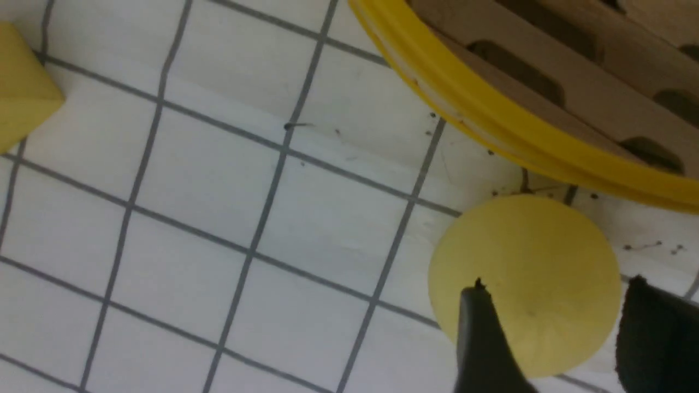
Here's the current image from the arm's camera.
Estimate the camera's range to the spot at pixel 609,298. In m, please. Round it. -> 0.14 m
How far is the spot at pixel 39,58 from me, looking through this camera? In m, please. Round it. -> 0.19 m
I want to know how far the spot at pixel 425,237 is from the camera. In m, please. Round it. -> 0.18 m
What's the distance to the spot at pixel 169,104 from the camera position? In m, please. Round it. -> 0.19 m
